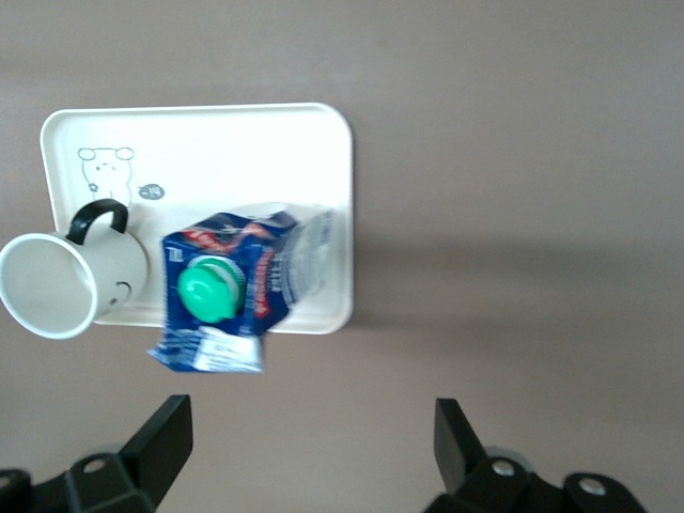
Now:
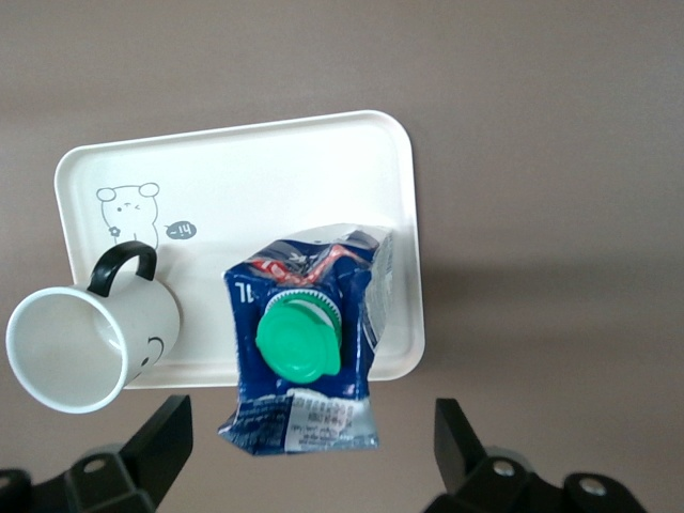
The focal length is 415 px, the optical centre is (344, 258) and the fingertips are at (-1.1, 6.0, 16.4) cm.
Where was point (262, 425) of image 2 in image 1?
[181, 350]
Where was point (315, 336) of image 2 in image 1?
[216, 290]
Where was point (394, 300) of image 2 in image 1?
[330, 268]
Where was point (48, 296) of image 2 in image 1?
[32, 240]
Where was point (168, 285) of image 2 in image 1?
[138, 238]
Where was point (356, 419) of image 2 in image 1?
[247, 351]
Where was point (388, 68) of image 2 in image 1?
[337, 66]
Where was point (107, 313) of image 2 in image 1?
[81, 259]
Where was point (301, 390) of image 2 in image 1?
[209, 328]
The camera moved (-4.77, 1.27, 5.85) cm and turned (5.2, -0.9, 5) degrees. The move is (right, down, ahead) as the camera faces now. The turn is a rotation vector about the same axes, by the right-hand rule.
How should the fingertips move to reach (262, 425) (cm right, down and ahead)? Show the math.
In image 1: (181, 350)
Lens distortion: small
Without the rotation = (181, 350) rotated by (-5.2, 0.9, -5) degrees = (195, 404)
Shift in x = 195 - 262 = -67 px
Pixels from centre = 195 - 344 = -149 px
Depth = (focal length * move right - pixels from centre * move ahead) / shift = (415 * (-4.77) - (-149) * 5.85) / (-67) = (-1979.55 - (-871.65)) / (-67) = -1107.9 / (-67) = 16.5 cm
Right of the camera = (x - centre x) * depth / focal length = (262 - 344) * 16.5 / 415 = -3.3 cm
Down from the camera = (y - centre y) * depth / focal length = (425 - 258) * 16.5 / 415 = 6.6 cm
From the fingertips = (right, down, depth) - fingertips = (-3.3, 6.6, 16.5) - (-1.1, 6.0, 16.4) = (-2.2, 0.6, 0.1) cm
Is that point where the fingertips would close? maybe
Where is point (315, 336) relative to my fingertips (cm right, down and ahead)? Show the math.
In image 1: (216, 290)
Lens distortion: small
Without the rotation = (216, 290) rotated by (-5.2, 0.9, -5) degrees = (227, 339)
Shift in x = 227 - 315 = -88 px
Pixels from centre = 227 - 344 = -117 px
Depth = (focal length * move right - pixels from centre * move ahead) / shift = (415 * (-4.77) - (-117) * 5.85) / (-88) = (-1979.55 - (-684.45)) / (-88) = -1295.1 / (-88) = 14.7 cm
Right of the camera = (x - centre x) * depth / focal length = (315 - 344) * 14.7 / 415 = -1.0 cm
Down from the camera = (y - centre y) * depth / focal length = (336 - 258) * 14.7 / 415 = 2.8 cm
From the fingertips = (right, down, depth) - fingertips = (-1.0, 2.8, 14.7) - (-1.1, 6.0, 16.4) = (0.1, -3.2, -1.7) cm
Is that point where the fingertips would close? no
